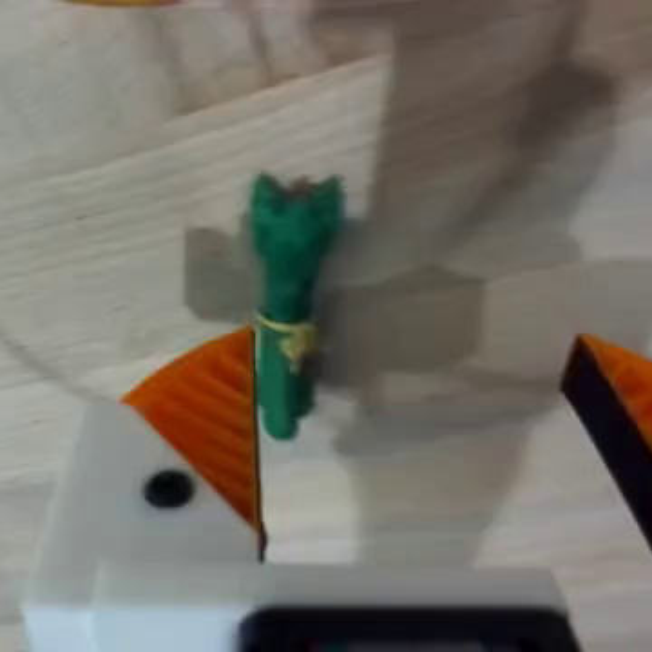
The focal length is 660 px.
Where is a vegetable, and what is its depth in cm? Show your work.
Location: (288, 297)
Edges: (296, 182), (296, 431)
Size in pixels = 431 - 182 = 249 px
Physical size ≈ 9.8 cm
Depth = focal length × physical size / size in pixels = 660 × 9.8 / 249 = 26.0 cm
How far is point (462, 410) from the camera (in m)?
0.285
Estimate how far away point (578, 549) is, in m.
0.310
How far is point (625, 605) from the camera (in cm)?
32.1
